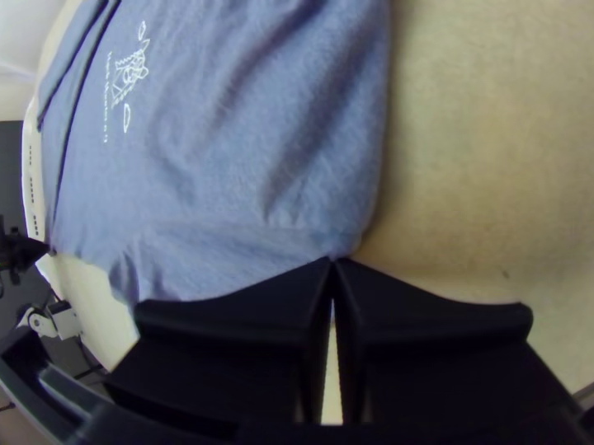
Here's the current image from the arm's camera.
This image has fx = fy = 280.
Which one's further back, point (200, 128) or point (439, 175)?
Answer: point (200, 128)
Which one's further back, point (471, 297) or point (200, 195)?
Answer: point (200, 195)
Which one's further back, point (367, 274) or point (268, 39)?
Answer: point (268, 39)
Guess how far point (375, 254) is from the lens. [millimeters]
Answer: approx. 107mm
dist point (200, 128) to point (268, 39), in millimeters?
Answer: approx. 55mm
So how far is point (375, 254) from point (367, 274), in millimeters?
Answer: approx. 32mm
